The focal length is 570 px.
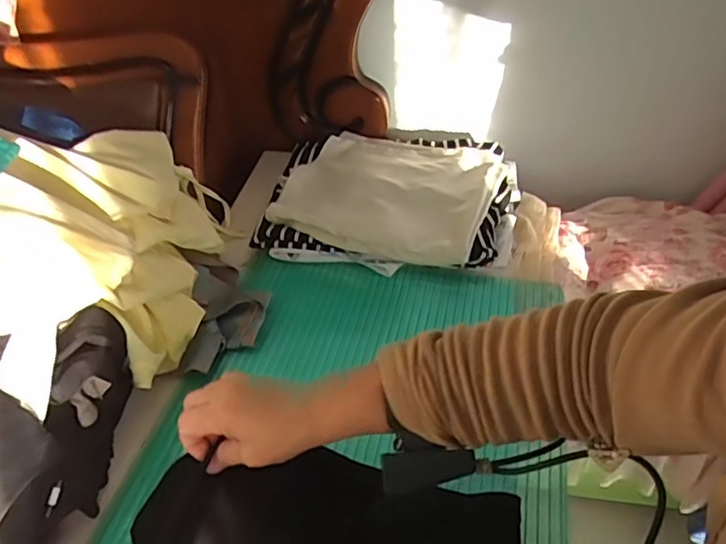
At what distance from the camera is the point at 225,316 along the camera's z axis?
70.2 cm

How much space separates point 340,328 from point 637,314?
1.678 feet

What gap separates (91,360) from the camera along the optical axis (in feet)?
1.597

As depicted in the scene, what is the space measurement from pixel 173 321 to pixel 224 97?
459mm

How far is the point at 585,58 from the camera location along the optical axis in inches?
28.42

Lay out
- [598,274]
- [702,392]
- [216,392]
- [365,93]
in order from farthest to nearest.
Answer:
1. [365,93]
2. [598,274]
3. [216,392]
4. [702,392]

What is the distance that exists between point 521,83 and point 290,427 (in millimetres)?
595

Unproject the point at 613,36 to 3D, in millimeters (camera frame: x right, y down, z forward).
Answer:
(290, -273, 664)

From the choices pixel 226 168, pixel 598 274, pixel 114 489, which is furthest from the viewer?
pixel 226 168

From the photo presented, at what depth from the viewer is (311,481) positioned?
1.620 feet

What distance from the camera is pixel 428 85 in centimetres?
106.5

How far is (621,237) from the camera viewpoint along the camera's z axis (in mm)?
785

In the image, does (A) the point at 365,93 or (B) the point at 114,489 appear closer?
(B) the point at 114,489

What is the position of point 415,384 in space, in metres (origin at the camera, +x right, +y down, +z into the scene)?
(0.037, 0.081, 0.411)

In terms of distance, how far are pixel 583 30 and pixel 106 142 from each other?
20.85 inches

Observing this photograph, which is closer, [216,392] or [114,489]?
[216,392]

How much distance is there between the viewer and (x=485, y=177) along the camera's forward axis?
2.734 feet

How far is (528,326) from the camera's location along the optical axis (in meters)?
0.386

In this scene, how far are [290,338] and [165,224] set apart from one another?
0.882ft

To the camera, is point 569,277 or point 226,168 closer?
point 569,277

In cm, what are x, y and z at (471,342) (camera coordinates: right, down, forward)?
(7.7, 5.0, 40.6)

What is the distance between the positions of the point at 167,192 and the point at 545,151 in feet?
2.165

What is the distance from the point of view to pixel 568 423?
39.4 cm
